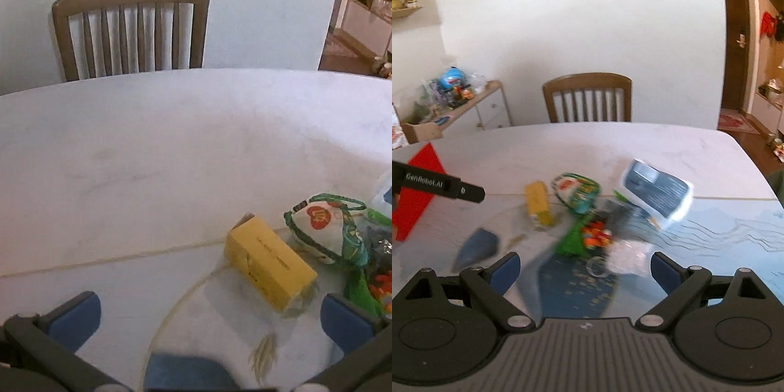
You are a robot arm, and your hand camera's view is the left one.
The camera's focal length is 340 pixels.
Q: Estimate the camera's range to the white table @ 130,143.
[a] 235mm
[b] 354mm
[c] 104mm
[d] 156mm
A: [b]
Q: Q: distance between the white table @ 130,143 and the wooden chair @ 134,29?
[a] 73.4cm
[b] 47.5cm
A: [a]
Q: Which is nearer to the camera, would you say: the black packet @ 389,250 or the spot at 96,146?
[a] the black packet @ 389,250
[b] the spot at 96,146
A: [a]
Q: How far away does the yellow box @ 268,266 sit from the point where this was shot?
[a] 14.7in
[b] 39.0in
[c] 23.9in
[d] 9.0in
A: [d]
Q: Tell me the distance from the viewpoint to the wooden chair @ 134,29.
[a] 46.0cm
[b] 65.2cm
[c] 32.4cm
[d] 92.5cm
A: [d]
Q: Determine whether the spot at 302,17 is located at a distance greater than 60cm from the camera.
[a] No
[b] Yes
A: [b]
